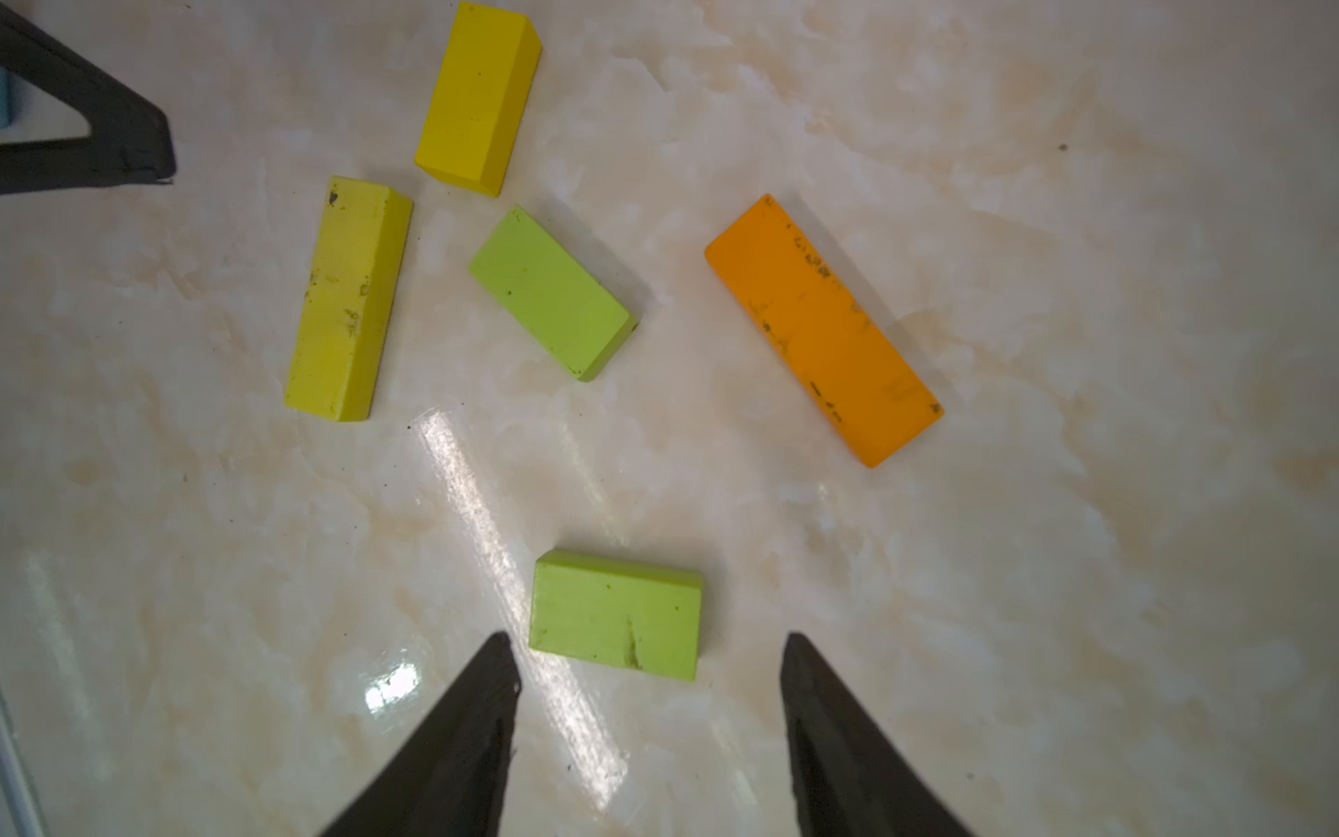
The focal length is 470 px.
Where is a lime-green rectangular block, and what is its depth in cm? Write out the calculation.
Pixel: (616, 614)
Edge pixels: (532, 600), (699, 628)
Span in pixels = sqrt((699 - 532)^2 + (628 - 600)^2) = 169 px
Actual span: about 6.0 cm
Depth = focal length * actual span / span in pixels = 470 * 6.0 / 169 = 16.7 cm
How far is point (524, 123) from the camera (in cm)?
18.9
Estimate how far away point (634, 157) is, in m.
0.179
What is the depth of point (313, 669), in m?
0.198
